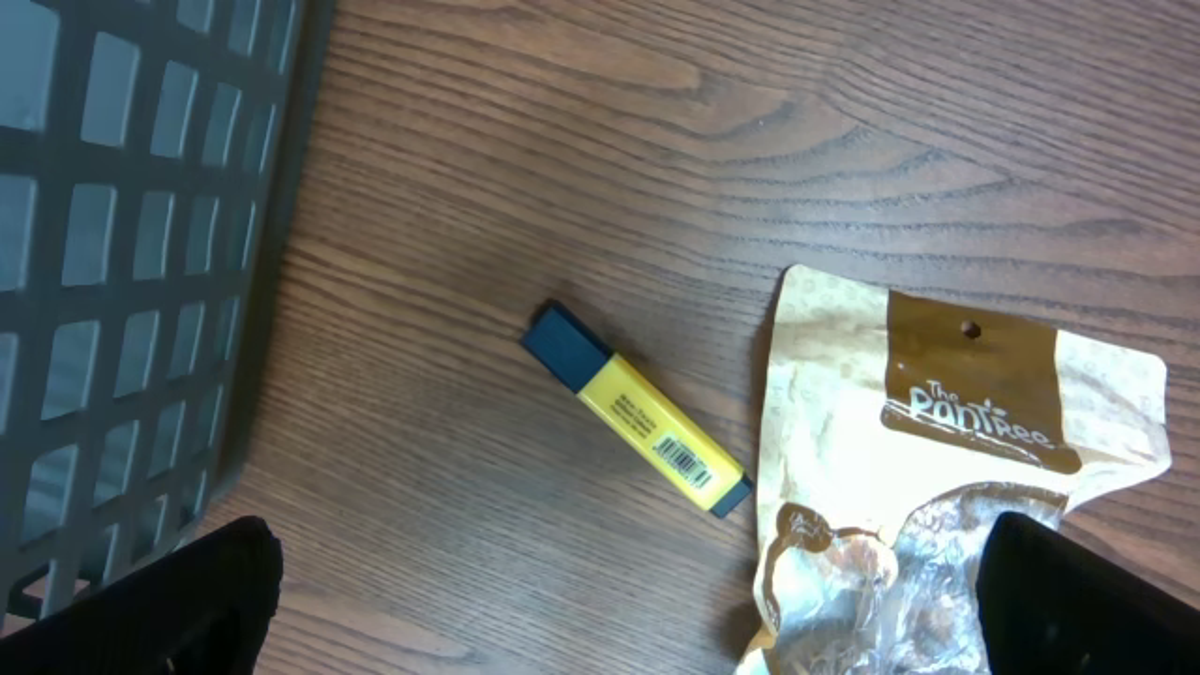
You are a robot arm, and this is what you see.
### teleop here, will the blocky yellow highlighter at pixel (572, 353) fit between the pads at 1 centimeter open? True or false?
False

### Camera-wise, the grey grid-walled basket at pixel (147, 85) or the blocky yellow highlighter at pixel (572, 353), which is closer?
The grey grid-walled basket

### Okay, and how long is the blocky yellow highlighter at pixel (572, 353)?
11.4 centimeters

